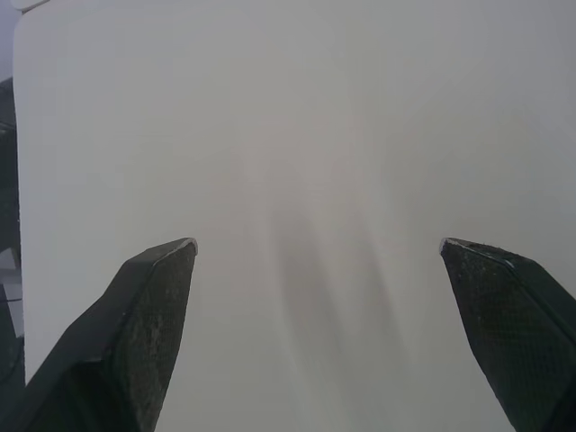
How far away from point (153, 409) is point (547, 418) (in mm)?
71

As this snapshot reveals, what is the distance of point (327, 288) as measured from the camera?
0.153 metres

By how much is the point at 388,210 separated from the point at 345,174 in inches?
1.00

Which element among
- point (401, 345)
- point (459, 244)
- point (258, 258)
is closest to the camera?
point (459, 244)

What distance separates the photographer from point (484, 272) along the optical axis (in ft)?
0.259

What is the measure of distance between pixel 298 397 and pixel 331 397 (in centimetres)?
1.4

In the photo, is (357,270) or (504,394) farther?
(357,270)

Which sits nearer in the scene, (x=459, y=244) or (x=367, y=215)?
(x=459, y=244)

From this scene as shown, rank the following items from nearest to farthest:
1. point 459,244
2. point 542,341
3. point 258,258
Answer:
point 542,341 → point 459,244 → point 258,258

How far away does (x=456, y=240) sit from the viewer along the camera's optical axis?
0.097 meters

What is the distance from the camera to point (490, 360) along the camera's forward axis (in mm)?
79

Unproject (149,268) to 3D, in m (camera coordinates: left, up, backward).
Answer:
(0.028, -0.010, -0.070)

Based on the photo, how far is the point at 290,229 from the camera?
162mm

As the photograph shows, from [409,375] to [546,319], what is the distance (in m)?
0.084

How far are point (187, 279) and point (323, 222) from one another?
80 mm

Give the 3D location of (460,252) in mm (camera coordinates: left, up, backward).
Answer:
(-43, -9, -90)

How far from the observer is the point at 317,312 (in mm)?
152

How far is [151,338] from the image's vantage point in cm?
6.7

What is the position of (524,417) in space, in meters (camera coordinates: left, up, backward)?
(-0.044, -0.038, -0.067)

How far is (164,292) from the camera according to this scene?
0.074m

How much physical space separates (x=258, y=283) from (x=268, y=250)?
16mm

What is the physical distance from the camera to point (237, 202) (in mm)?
170

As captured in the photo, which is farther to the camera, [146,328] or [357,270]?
[357,270]
